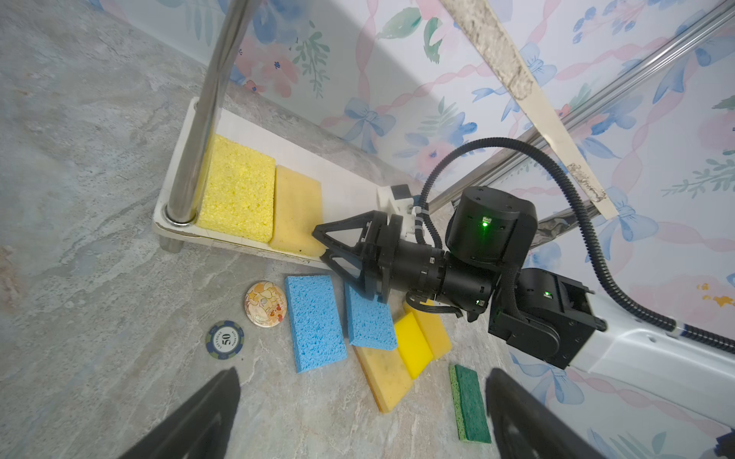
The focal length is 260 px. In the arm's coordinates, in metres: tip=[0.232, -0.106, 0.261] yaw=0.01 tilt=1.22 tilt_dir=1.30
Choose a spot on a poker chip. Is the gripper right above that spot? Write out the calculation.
Poker chip: at (223, 340)
Going straight down, the gripper lands at: (200, 428)
Error right in the image ≈ -0.003 m
Error up in the image ≈ 0.077 m
Image right, in the arm's axes = (cos(yaw), sin(yaw)) = (cos(0.01), sin(0.01)) = (1.000, 0.010)
Image up, in the arm's axes = (-sin(yaw), cos(yaw)) = (-0.010, 1.000)
Move = error right × image right + error up × image up = -0.003 × (1.000, 0.010) + 0.077 × (-0.010, 1.000) = (-0.004, 0.077) m
Target = tip + move = (0.232, -0.106) + (-0.004, 0.077) = (0.228, -0.029) m
Length of the move = √((-0.004)² + 0.077²) = 0.077 m
Lined up (within 0.02 m)? 0.077 ≥ 0.02, so no
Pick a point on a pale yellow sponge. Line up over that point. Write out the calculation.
Pale yellow sponge: at (236, 212)
Going straight down, the gripper lands at: (200, 428)
Error right in the image ≈ -0.043 m (as if seen from straight overhead; perspective puts the point's pixel right of the landing spot)
Error up in the image ≈ 0.180 m
Image right, in the arm's axes = (cos(yaw), sin(yaw)) = (cos(0.01), sin(0.01)) = (1.000, 0.010)
Image up, in the arm's axes = (-sin(yaw), cos(yaw)) = (-0.010, 1.000)
Move = error right × image right + error up × image up = -0.043 × (1.000, 0.010) + 0.180 × (-0.010, 1.000) = (-0.045, 0.180) m
Target = tip + move = (0.232, -0.106) + (-0.045, 0.180) = (0.187, 0.074) m
Length of the move = √((-0.045)² + 0.180²) = 0.186 m
Lined up to begin with (within 0.02 m)? 0.186 ≥ 0.02, so no
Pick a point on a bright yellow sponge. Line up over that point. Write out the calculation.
Bright yellow sponge: at (414, 349)
Going straight down, the gripper lands at: (200, 428)
Error right in the image ≈ 0.295 m
Error up in the image ≈ 0.111 m
Image right, in the arm's axes = (cos(yaw), sin(yaw)) = (cos(0.01), sin(0.01)) = (1.000, 0.010)
Image up, in the arm's axes = (-sin(yaw), cos(yaw)) = (-0.010, 1.000)
Move = error right × image right + error up × image up = 0.295 × (1.000, 0.010) + 0.111 × (-0.010, 1.000) = (0.294, 0.114) m
Target = tip + move = (0.232, -0.106) + (0.294, 0.114) = (0.526, 0.008) m
Length of the move = √(0.294² + 0.114²) = 0.315 m
Lined up to begin with (within 0.02 m)? 0.315 ≥ 0.02, so no
